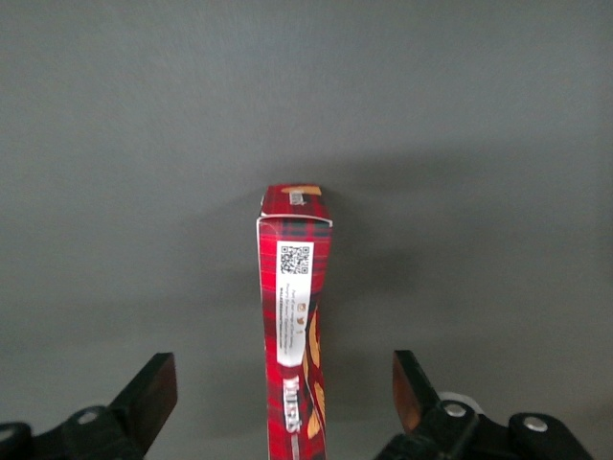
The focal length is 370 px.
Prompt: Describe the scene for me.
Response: A slim red plaid carton with a white QR code label sits against a plain grey surface, casting soft shadows. Two dark gripper fingers poke in from the bottom left and bottom right, with the carton between them. Nothing is being held right now.

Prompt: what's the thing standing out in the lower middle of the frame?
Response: It's a narrow printed cardboard box with a QR code on its side.

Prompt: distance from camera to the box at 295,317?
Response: roughly 20.9 cm

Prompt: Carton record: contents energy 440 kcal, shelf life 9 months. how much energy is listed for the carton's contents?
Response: The contents are listed at 440 kcal.

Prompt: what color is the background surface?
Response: The background surface is plain grey.

